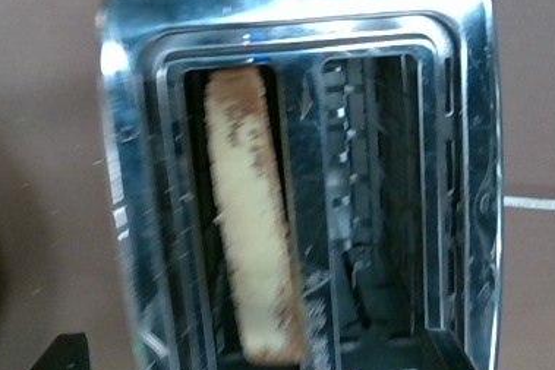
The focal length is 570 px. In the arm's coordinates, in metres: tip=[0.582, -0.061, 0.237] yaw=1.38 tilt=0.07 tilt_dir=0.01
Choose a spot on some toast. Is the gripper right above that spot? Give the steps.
Toast: pixel (251, 215)
Where the gripper would land: (261, 288)
Offset right in the image ≈ -0.003 m
Offset up in the image ≈ 0.026 m
Image right, in the arm's axes = (cos(yaw), sin(yaw)) = (cos(1.38), sin(1.38)) = (0.190, 0.982)
Image up, in the arm's axes = (-sin(yaw), cos(yaw)) = (-0.982, 0.190)
Move = offset right × image right + offset up × image up = -0.003 × (0.190, 0.982) + 0.026 × (-0.982, 0.190) = (-0.026, 0.002) m
Target = tip + move = (0.582, -0.061) + (-0.026, 0.002) = (0.556, -0.059) m
Distance to move = √((-0.026)² + 0.002²) = 0.026 m
Lined up (within 0.02 m)? 0.026 ≥ 0.02, so no
